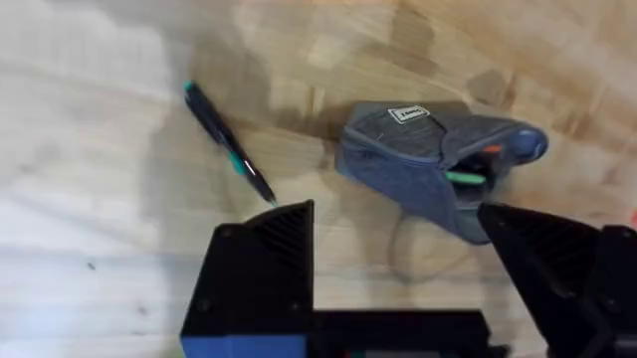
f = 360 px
**Estimate the camera's range to the point at x=92, y=253. In cm, please.**
30 cm

**Based on this photo, what's the distance between the point at x=180, y=133 and the point at x=181, y=269? In cm, please.**
13 cm

**Under 70 cm from the camera, the point at x=443, y=80? Yes or no?**
yes

**How far away does the point at x=394, y=298 sit from the point where this was shot? In cm, please.**
50 cm

**What's the 3D distance the point at x=429, y=144 to the point at x=343, y=89? In cm, please.**
10 cm

**Tell me whether the point at x=180, y=133 is closer to the camera than the point at x=343, y=89. Yes or no?**
yes

